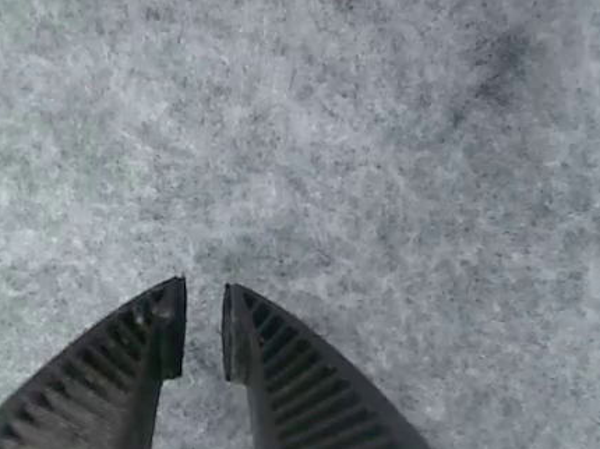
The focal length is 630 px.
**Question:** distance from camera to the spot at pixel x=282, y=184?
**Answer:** 5.8 inches

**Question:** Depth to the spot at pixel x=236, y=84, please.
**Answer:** 5.7 inches

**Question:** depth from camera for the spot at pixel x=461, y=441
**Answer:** 6.0 inches

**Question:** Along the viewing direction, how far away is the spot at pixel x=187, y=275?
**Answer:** 5.5 inches

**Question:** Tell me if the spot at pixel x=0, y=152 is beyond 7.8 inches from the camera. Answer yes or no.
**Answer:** no

